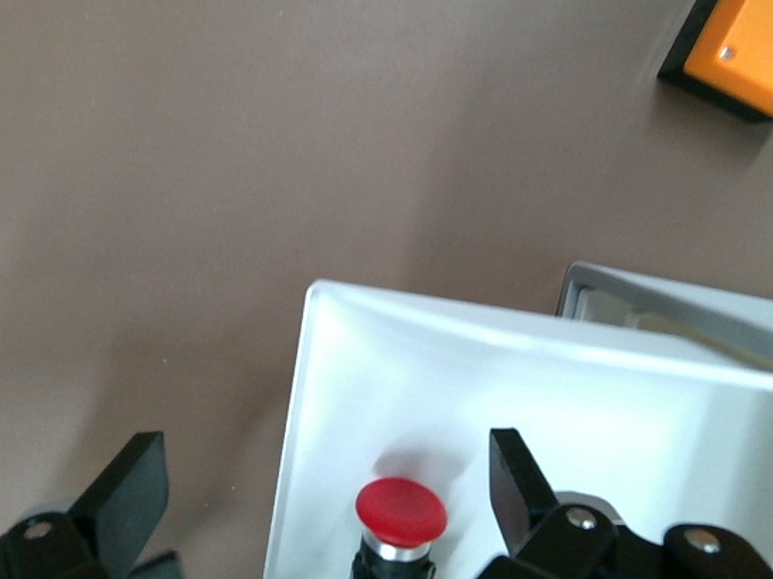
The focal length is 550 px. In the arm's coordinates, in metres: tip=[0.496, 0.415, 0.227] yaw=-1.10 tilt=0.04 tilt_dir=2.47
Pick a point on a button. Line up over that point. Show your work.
Button: pixel (399, 511)
Where the gripper would land: (342, 356)
Offset right in the image ≈ 0.023 m
Offset up in the image ≈ -0.062 m
Image right, in the arm's axes = (cos(yaw), sin(yaw)) = (cos(-1.10), sin(-1.10)) = (0.454, -0.891)
Image up, in the arm's axes = (-sin(yaw), cos(yaw)) = (0.891, 0.454)
Move = offset right × image right + offset up × image up = 0.023 × (0.454, -0.891) + (-0.062) × (0.891, 0.454) = (-0.045, -0.049) m
New position = tip + move = (0.496, 0.415) + (-0.045, -0.049) = (0.451, 0.366) m
Length of the move = √((-0.045)² + (-0.049)²) = 0.067 m
Lined up already (within 0.02 m)? 0.067 ≥ 0.02, so no
